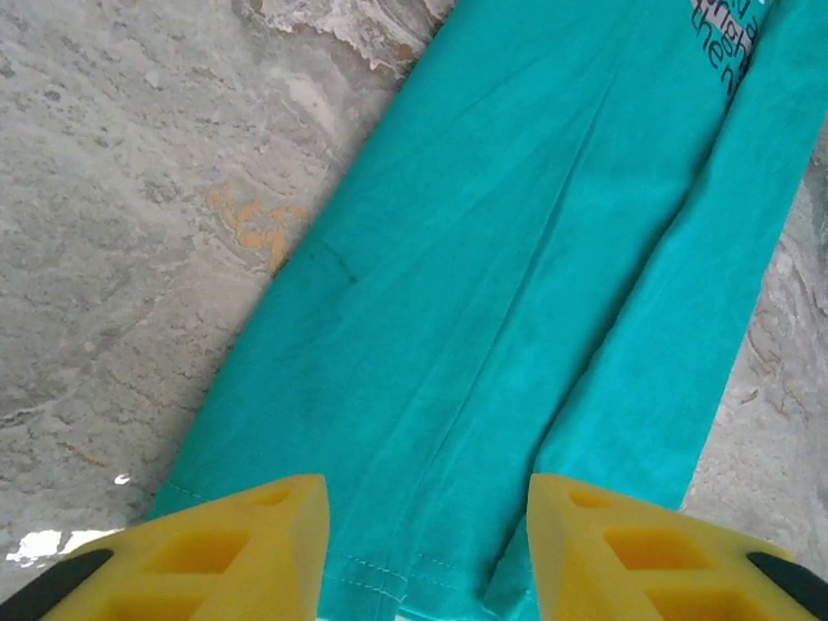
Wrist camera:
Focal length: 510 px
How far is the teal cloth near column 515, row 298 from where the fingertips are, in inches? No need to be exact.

approx 4 in

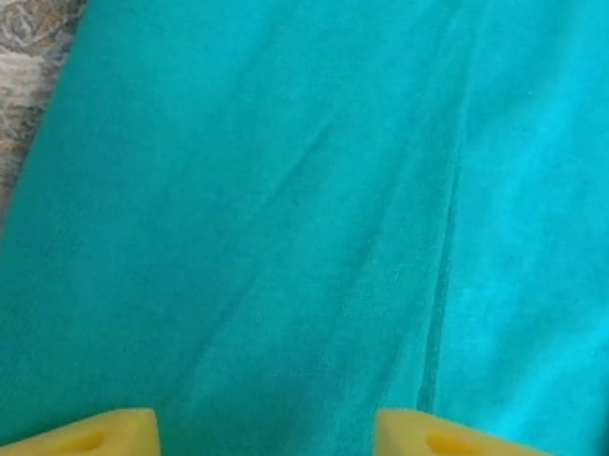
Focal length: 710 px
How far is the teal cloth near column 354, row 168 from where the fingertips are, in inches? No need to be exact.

approx 2 in

